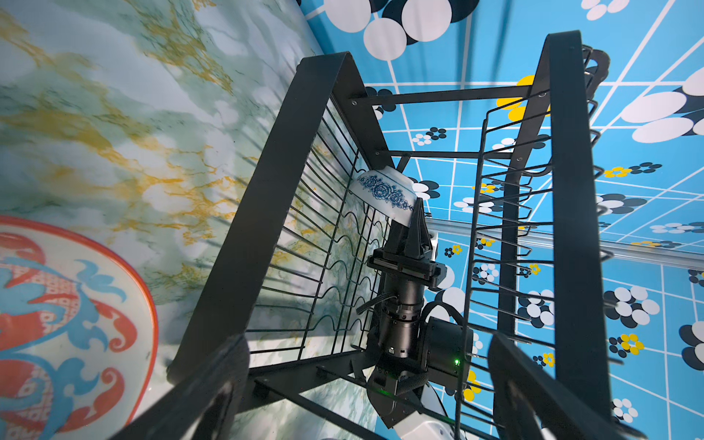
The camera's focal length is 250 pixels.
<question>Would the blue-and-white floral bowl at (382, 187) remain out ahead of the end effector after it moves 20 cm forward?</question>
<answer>Yes</answer>
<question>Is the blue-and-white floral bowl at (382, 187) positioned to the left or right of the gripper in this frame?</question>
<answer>Right</answer>
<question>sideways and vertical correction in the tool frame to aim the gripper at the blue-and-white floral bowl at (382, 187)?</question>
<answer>Right 2.7 cm and down 4.2 cm</answer>
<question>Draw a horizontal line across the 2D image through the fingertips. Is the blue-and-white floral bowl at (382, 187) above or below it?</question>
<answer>Above</answer>
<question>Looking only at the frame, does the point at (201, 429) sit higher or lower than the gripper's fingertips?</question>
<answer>Lower</answer>
